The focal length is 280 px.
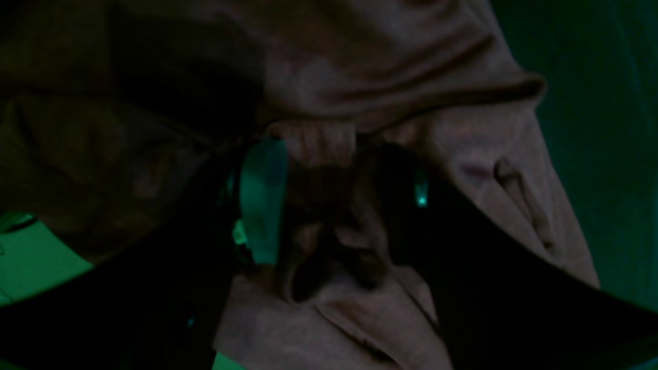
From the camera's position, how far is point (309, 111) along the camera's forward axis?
0.335ft

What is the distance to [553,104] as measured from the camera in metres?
0.128

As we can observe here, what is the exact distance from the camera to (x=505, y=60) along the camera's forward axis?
99 millimetres

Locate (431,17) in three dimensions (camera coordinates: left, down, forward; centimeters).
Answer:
(-3.3, -5.4, 9.1)

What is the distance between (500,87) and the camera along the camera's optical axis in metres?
0.101

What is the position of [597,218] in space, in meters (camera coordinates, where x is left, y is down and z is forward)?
(-0.153, 0.019, 0.158)

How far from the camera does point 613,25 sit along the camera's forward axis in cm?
11.7

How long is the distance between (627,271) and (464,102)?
183mm

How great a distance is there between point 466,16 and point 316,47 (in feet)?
0.164

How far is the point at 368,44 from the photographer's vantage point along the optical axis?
93 millimetres

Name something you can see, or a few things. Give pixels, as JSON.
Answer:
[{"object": "T-shirt", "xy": [319, 144]}]

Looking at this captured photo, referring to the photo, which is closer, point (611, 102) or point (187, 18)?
point (187, 18)

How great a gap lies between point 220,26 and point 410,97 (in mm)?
68

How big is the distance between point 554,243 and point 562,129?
5.4cm

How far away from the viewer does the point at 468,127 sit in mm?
102

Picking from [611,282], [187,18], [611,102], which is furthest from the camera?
[611,282]

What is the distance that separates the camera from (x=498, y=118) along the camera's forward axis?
10.3cm
